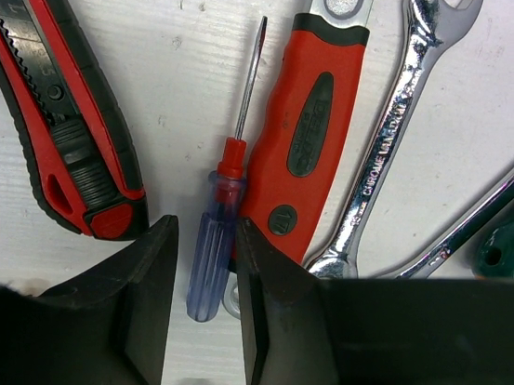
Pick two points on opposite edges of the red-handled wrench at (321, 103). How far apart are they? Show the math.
Actual size ≈ 3.2 cm
Endpoints: (274, 88), (351, 113)
Apparent size = √((351 - 274)² + (113 - 88)²) = 81 px
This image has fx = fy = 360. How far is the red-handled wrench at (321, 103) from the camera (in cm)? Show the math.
Distance from the camera = focal length · actual size / apparent size = 360 · 3.2 / 81 = 14.2 cm
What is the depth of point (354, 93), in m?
0.140
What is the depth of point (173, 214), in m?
0.158
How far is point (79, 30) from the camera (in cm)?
12.7
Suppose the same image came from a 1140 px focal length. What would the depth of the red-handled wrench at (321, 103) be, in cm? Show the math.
Distance from the camera = focal length · actual size / apparent size = 1140 · 3.2 / 81 = 45.0 cm
